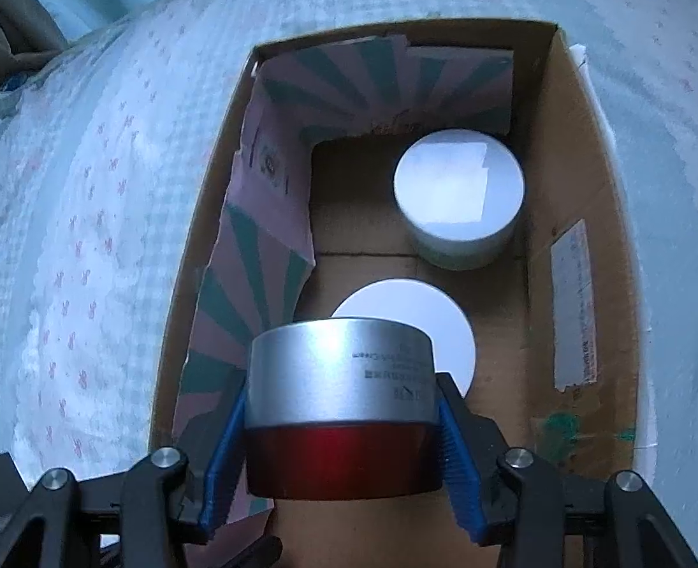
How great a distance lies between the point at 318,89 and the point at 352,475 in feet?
0.653

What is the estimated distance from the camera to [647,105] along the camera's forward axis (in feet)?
0.702

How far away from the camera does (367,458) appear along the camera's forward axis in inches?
3.21

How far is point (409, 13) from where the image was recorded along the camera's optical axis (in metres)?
0.294

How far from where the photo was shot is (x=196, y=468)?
72 millimetres

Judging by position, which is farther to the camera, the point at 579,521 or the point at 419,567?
the point at 419,567

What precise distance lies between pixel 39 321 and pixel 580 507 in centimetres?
43.0

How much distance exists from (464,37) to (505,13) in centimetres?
18.0

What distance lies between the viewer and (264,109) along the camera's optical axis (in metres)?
0.194

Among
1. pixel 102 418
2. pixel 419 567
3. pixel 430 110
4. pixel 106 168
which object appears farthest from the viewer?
pixel 106 168

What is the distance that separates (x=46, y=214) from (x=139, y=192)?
16.8 centimetres

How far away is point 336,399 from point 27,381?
1.251 ft

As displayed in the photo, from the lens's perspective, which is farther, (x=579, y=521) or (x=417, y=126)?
(x=417, y=126)

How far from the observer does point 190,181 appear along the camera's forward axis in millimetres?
293

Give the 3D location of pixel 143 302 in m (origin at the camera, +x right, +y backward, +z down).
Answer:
(-0.156, -0.270, 0.014)

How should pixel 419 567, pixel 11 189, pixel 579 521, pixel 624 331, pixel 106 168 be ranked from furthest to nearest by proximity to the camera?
pixel 11 189 > pixel 106 168 > pixel 419 567 > pixel 624 331 > pixel 579 521

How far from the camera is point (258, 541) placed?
177mm

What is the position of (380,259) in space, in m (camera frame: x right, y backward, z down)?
(0.019, -0.233, -0.014)

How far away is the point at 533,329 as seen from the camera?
7.41 inches

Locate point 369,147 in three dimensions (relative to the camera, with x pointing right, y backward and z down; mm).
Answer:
(14, -254, -91)

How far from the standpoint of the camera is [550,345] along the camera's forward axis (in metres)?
0.164

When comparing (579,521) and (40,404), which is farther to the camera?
(40,404)

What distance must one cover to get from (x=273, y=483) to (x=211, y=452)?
1.8 cm
